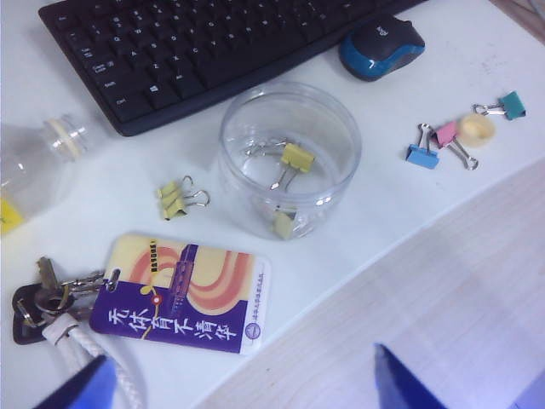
Is the direct distance between the mouse and the gripper's fingertips at most 180 mm?
no

Where the blue clip at x=421, y=157 currently is, that's where the pink clip at x=445, y=132 should go; what's the move in the camera's left/right, up/down and forward/back directions? Roughly is fine.
28 mm left, then 25 mm down, then 15 mm back

